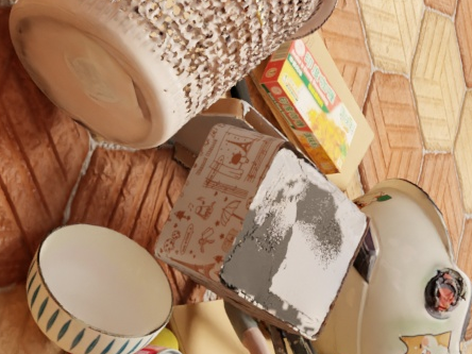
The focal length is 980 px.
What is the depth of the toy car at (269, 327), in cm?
106.7
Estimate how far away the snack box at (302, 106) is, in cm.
109.8
